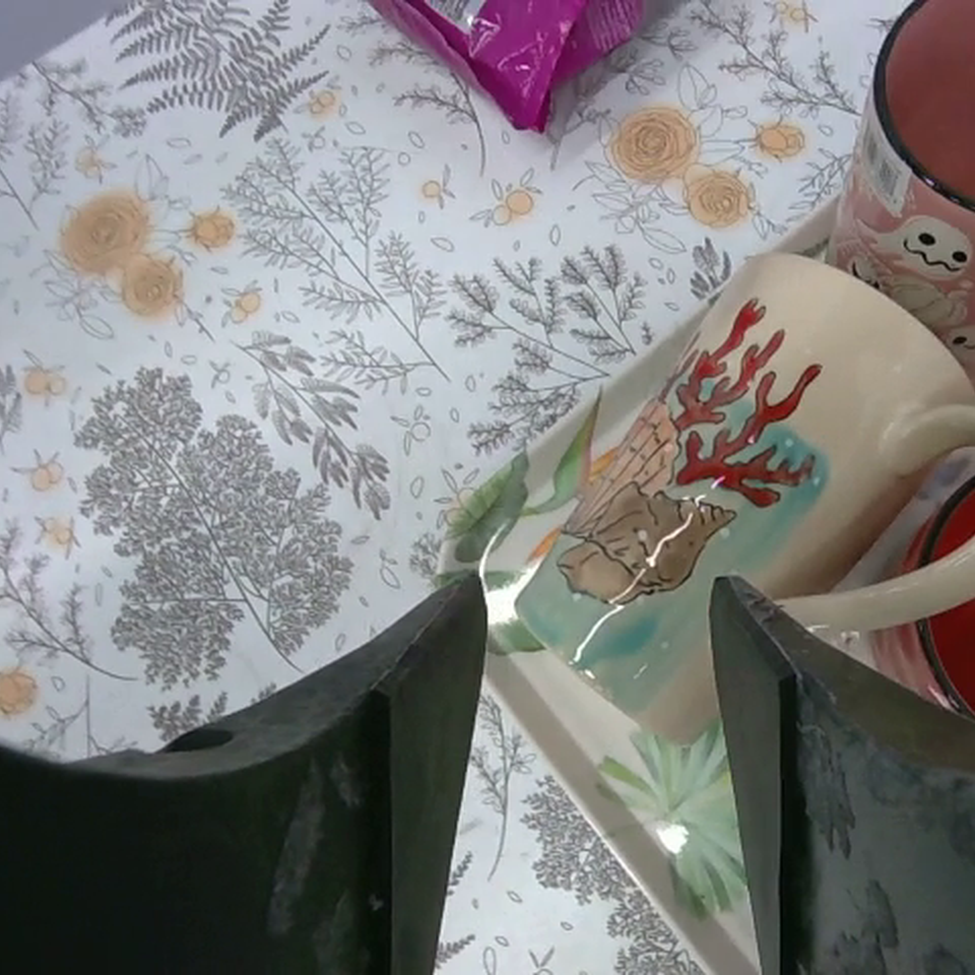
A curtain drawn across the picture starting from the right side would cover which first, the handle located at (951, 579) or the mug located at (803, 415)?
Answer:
the handle
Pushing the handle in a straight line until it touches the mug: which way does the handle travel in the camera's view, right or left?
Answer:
left
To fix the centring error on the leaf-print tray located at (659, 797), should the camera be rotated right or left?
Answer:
right
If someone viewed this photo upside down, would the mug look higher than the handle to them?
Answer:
no
